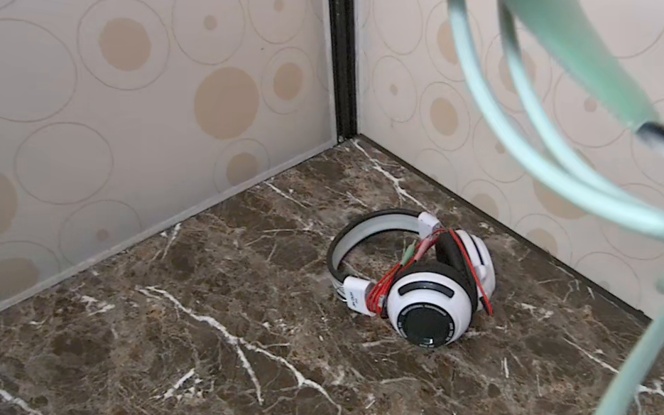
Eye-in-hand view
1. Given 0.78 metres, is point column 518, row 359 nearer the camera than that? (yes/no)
yes
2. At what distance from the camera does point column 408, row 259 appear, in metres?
0.568 metres
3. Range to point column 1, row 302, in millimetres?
711 millimetres
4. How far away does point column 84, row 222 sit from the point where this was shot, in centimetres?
73.7 centimetres
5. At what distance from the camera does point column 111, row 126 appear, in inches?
27.8 inches
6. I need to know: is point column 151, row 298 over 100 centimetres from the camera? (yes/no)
no
